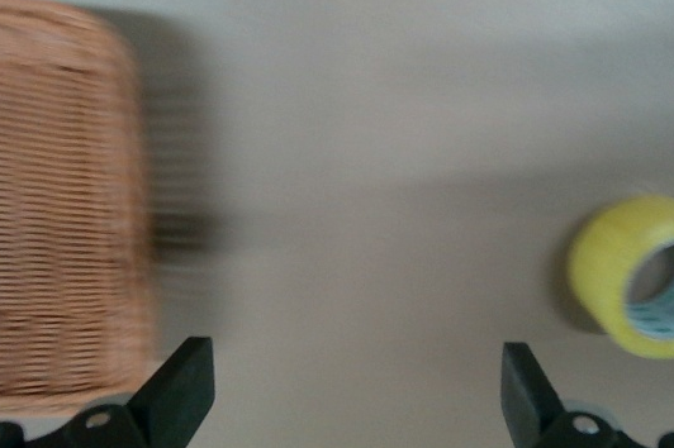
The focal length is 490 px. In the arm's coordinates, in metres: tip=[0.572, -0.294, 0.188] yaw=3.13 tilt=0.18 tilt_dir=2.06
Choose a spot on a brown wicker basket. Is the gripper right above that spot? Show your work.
Brown wicker basket: pixel (65, 310)
Spot straight below the gripper: (350, 208)
Error right in the picture ≈ -0.201 m
Error up in the picture ≈ -0.064 m
Picture right, in the arm's axes = (cos(yaw), sin(yaw)) = (cos(3.13), sin(3.13)) = (-1.000, 0.012)
Picture up, in the arm's axes = (-sin(yaw), cos(yaw)) = (-0.012, -1.000)
Move = error right × picture right + error up × picture up = -0.201 × (-1.000, 0.012) + (-0.064) × (-0.012, -1.000) = (0.202, 0.062) m
New position = tip + move = (0.572, -0.294) + (0.202, 0.062) = (0.774, -0.232) m
Distance to move = √(0.202² + 0.062²) = 0.211 m
Lined up (within 0.02 m)? 0.211 ≥ 0.02, so no
